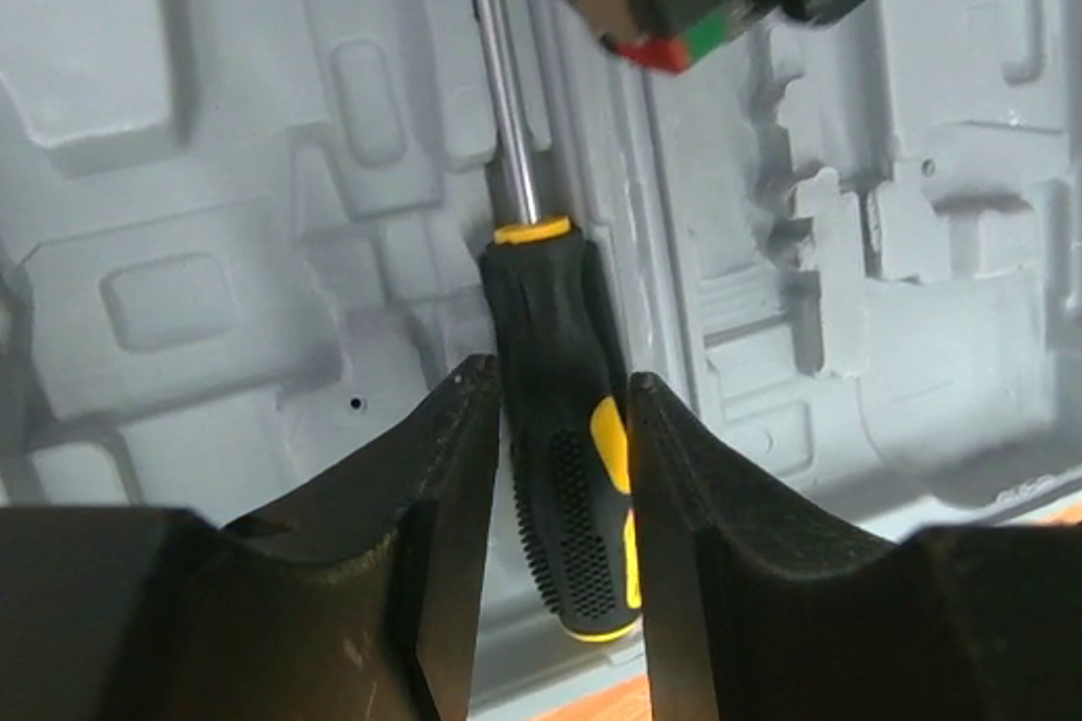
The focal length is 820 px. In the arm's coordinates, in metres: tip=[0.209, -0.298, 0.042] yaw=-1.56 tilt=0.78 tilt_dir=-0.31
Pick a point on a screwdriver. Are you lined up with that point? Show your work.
Screwdriver: pixel (562, 368)
Spot straight below the gripper: (554, 377)
Offset right in the picture ≈ 0.002 m
Offset up in the picture ≈ 0.002 m
Picture right, in the arm's axes = (cos(yaw), sin(yaw)) = (cos(-1.56), sin(-1.56)) = (0.011, -1.000)
Picture up, in the arm's axes = (-sin(yaw), cos(yaw)) = (1.000, 0.011)
Move = offset right · picture right + offset up · picture up = 0.002 · (0.011, -1.000) + 0.002 · (1.000, 0.011) = (0.002, -0.002) m
Goal = tip + move = (0.209, -0.298) + (0.002, -0.002) = (0.211, -0.300) m
Length of the move = √(0.002² + (-0.002)²) = 0.003 m
Lined up (within 0.02 m)? 0.003 < 0.02, so yes
